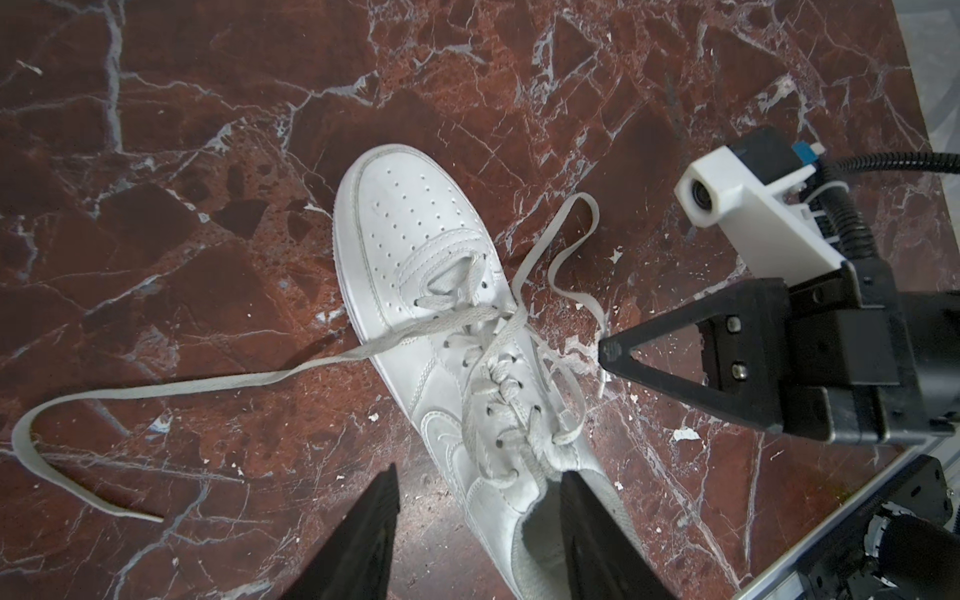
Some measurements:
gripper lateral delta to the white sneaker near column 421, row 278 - 2.7 centimeters left
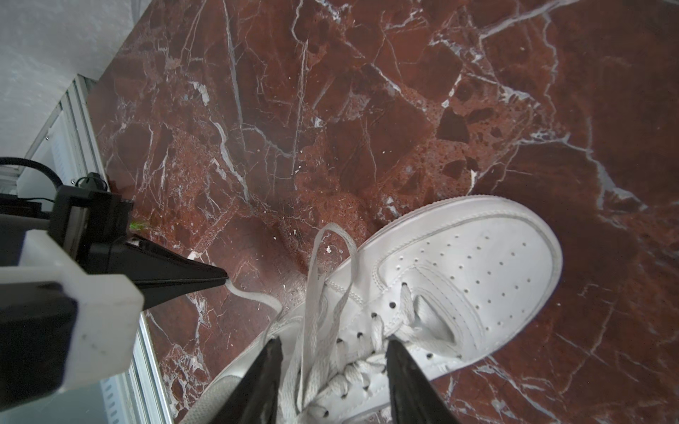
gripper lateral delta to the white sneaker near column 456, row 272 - 7.4 centimeters right
